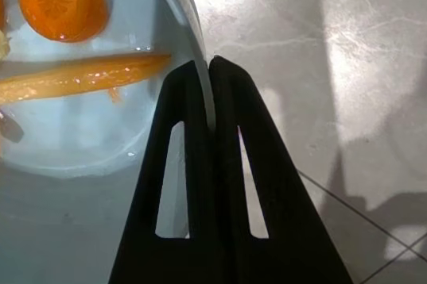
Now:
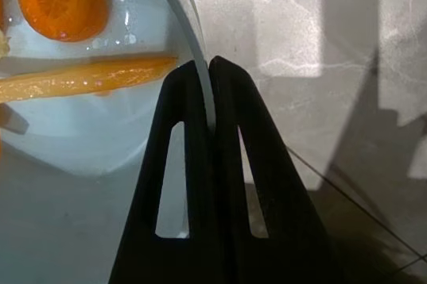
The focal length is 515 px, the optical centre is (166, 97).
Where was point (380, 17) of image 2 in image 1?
out of view
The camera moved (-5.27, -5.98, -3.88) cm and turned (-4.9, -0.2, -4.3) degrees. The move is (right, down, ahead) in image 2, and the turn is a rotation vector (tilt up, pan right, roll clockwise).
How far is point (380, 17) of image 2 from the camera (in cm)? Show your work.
In image 1: out of view, so can't triangulate
Estimated depth ≈ 54.3 cm
